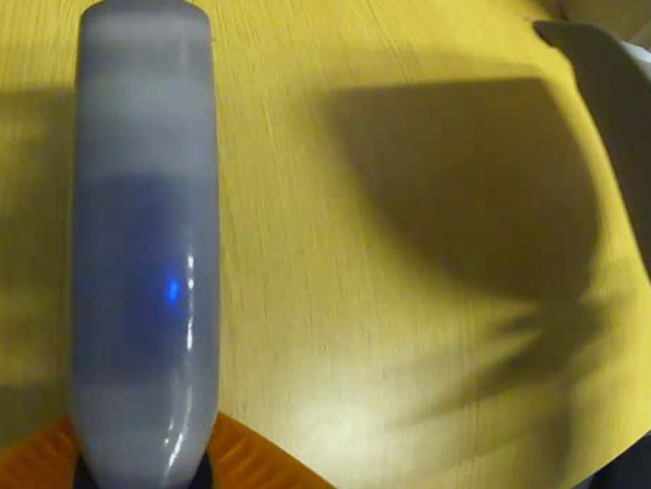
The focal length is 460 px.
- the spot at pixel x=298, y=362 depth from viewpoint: 7 inches
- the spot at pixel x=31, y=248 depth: 6 inches
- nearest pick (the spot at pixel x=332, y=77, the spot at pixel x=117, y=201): The spot at pixel x=117, y=201
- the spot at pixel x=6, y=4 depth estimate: 6 inches
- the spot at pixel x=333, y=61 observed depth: 9 inches
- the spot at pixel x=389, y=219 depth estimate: 8 inches
